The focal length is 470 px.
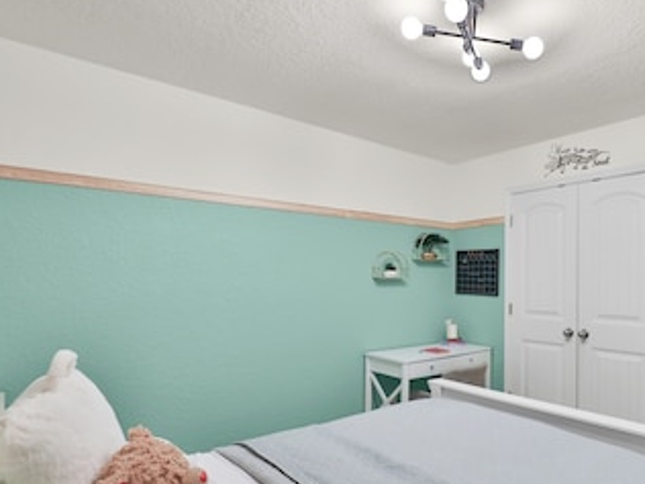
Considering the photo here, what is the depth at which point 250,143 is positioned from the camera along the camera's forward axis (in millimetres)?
3170

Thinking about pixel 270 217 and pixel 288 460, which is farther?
pixel 270 217

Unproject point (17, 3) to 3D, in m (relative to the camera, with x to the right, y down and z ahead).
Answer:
(-1.14, -0.94, 2.31)

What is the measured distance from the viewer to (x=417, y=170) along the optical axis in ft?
12.8

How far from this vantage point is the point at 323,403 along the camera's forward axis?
10.5ft

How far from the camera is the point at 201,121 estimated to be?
3.03 m

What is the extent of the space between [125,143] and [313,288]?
4.37ft

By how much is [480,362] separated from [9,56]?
130 inches

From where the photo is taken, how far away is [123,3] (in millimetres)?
2201

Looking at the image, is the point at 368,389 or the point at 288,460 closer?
the point at 288,460

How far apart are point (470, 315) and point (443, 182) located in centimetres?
120

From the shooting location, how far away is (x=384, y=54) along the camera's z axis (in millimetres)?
2344

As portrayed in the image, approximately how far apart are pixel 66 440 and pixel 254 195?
2304 mm

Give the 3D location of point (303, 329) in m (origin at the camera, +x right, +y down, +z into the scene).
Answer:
(-0.07, 0.60, 3.19)

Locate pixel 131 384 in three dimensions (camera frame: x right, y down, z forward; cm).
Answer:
(-94, 77, 274)

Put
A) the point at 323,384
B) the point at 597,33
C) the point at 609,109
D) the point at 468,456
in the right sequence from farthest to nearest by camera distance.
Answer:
the point at 323,384, the point at 609,109, the point at 597,33, the point at 468,456

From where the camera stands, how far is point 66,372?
1.16m

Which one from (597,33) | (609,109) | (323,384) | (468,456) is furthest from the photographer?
(323,384)

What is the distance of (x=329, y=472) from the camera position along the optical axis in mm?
1483

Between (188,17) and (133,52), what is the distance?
49cm

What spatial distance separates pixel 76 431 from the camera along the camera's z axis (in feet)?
3.12

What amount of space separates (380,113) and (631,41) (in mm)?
1541
